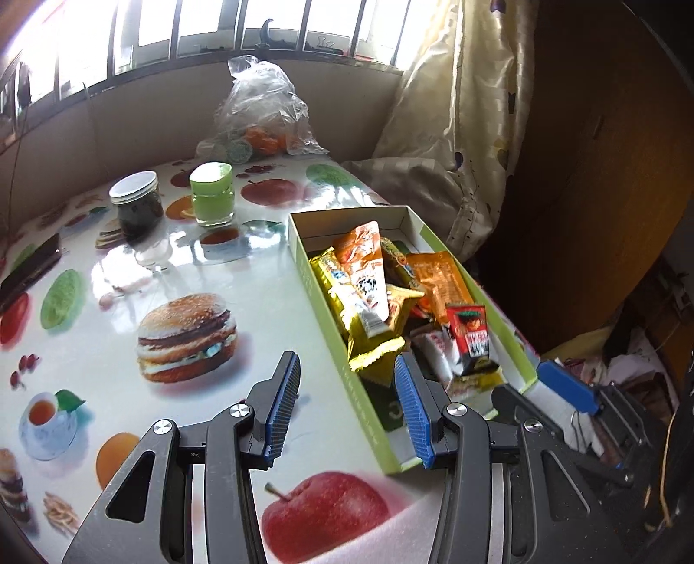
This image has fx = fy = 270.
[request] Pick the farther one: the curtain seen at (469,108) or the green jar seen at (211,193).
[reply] The curtain.
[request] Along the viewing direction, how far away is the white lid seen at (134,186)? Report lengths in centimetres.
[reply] That's 23.1 centimetres.
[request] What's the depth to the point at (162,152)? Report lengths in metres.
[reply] About 0.402 metres from the camera.
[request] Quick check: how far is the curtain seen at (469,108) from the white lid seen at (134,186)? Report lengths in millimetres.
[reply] I get 661 millimetres.
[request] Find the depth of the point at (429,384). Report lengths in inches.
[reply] 3.6 inches, roughly.
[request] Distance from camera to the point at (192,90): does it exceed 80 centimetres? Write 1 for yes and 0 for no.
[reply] 0
